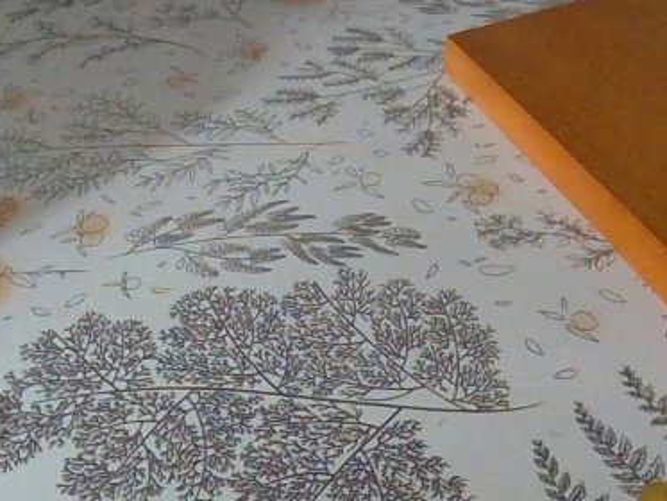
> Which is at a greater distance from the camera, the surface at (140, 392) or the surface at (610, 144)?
surface at (610, 144)
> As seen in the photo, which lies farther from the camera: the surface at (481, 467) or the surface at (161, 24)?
surface at (161, 24)
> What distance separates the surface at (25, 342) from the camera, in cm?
22.3
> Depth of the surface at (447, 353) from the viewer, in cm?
21.6
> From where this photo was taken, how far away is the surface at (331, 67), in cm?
33.0
